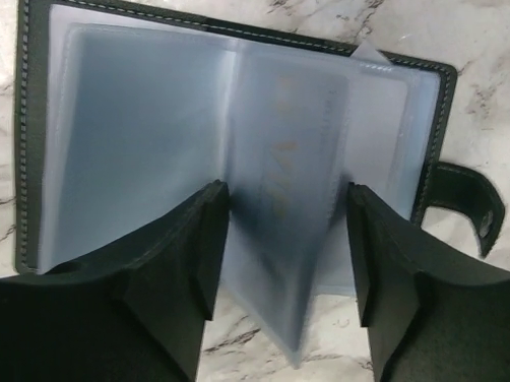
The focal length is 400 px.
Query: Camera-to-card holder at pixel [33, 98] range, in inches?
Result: 5
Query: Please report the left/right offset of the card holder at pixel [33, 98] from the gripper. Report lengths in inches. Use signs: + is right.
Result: -3
